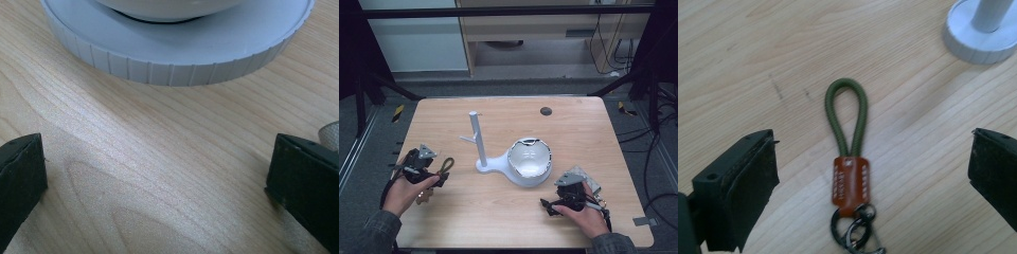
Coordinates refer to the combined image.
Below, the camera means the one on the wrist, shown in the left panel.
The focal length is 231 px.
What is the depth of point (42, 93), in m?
0.12
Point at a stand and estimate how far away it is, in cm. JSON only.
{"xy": [177, 54], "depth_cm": 11.0}
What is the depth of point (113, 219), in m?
0.09
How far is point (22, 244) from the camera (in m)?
0.08
